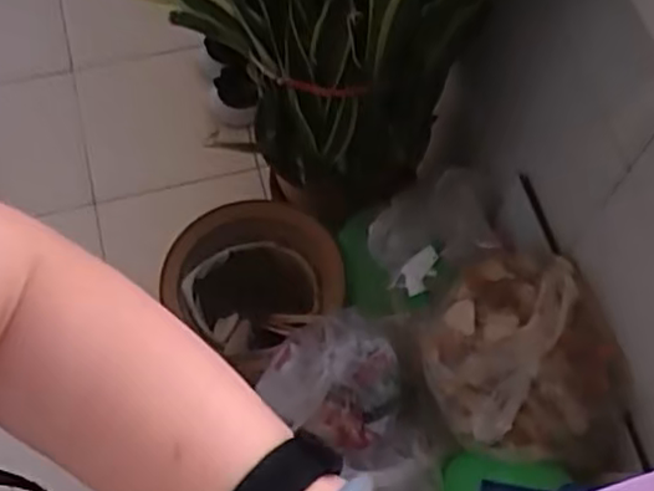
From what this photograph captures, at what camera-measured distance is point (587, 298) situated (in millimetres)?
847

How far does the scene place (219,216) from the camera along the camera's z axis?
1.130 meters

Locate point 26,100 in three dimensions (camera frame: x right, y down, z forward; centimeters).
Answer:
(-57.6, -28.0, 155.6)

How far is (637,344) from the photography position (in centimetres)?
89.5

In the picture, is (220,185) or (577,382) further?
(220,185)

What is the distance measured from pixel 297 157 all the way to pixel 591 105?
443 mm

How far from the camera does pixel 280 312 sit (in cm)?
112.0

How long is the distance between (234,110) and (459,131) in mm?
395

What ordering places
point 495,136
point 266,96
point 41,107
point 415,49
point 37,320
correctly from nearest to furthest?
point 37,320 → point 415,49 → point 266,96 → point 495,136 → point 41,107

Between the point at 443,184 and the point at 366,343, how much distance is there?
0.273m

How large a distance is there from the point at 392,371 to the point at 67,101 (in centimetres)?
90.7

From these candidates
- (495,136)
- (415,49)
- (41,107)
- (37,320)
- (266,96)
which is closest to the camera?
(37,320)

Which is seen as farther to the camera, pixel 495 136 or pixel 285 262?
pixel 495 136

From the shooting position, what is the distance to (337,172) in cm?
110.8

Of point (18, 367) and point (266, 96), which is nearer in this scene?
point (18, 367)

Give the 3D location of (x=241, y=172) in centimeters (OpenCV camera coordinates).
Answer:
(-14.4, -12.5, 135.4)

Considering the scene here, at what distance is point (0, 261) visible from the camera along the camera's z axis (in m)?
0.305

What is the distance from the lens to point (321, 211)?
1172 mm

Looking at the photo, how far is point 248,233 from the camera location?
3.674 ft

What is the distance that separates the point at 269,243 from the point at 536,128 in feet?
1.554

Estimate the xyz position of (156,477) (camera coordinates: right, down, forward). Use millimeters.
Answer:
(-62, 85, 296)

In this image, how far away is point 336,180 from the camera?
44.29 inches

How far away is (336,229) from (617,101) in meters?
0.448
